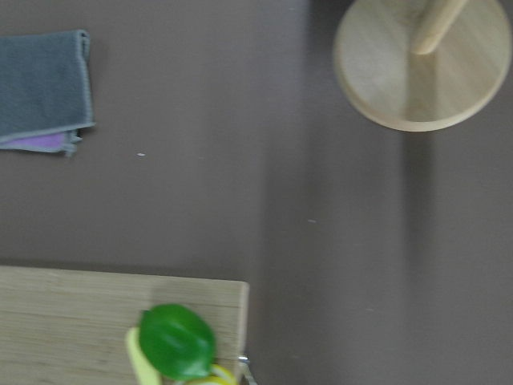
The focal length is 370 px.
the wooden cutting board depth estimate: 348 millimeters.
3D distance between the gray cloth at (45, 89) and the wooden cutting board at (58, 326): 240 millimeters.
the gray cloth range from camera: 387 millimeters.
